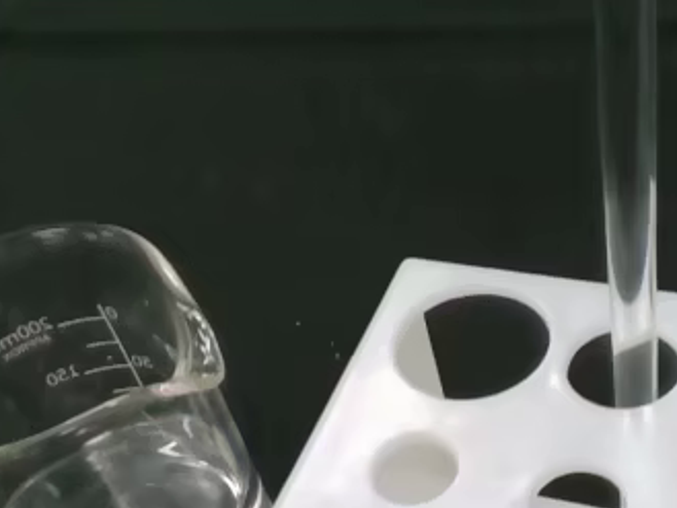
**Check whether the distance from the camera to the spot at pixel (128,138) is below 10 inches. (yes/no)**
no

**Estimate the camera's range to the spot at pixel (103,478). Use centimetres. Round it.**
It's roughly 27 centimetres from the lens.

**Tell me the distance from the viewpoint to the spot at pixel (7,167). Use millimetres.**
It's about 483 millimetres away.

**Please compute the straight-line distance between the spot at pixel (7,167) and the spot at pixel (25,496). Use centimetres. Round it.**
I'd say 25 centimetres.

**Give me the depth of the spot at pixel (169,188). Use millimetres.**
Looks like 454 millimetres.

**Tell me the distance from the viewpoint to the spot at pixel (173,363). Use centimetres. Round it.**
About 30 centimetres.

